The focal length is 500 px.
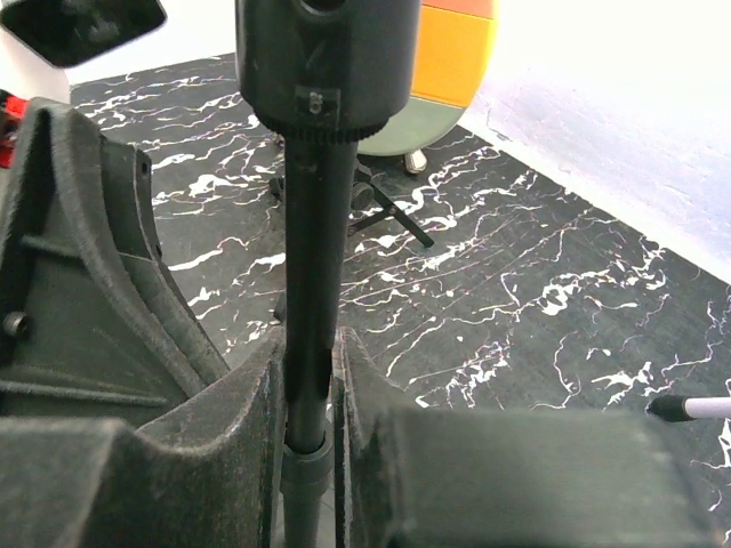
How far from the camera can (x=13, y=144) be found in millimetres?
129

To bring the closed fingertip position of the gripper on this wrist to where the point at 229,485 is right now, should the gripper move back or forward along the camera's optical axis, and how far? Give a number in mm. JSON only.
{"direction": "back", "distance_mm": 92}

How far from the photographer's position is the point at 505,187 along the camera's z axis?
1.883ft

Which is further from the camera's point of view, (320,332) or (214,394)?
(320,332)

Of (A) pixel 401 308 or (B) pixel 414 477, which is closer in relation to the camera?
(B) pixel 414 477

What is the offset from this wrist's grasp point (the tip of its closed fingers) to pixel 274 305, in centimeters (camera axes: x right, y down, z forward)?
(-5.6, 0.6, 24.4)

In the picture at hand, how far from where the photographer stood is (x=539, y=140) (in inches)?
24.51

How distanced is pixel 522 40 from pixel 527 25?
16 mm

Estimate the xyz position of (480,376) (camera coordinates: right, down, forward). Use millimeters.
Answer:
(86, 77, 378)

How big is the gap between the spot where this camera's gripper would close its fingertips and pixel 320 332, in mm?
38

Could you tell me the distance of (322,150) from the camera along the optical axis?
0.08 meters

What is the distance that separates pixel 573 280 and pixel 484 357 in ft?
0.48

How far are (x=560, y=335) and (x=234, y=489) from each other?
0.41 meters

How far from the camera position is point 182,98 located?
594 millimetres

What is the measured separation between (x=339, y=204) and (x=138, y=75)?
0.65m

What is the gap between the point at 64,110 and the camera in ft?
0.40

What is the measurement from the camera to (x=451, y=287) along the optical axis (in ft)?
1.45

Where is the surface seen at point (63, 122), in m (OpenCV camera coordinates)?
(-0.078, -0.039, 0.122)

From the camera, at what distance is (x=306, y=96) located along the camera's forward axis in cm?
7.0

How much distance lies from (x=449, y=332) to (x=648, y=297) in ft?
0.70

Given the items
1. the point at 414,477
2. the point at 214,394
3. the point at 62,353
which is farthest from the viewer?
the point at 62,353

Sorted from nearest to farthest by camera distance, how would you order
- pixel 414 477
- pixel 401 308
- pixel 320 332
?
pixel 414 477 < pixel 320 332 < pixel 401 308

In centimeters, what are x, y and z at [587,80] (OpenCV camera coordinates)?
(24.4, -21.4, 56.1)

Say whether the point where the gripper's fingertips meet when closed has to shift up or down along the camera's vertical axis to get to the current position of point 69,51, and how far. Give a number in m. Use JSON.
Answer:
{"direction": "up", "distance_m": 0.092}

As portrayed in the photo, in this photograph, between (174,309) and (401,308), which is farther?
(401,308)

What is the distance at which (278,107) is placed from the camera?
7.1 cm

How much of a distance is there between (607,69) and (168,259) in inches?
19.32
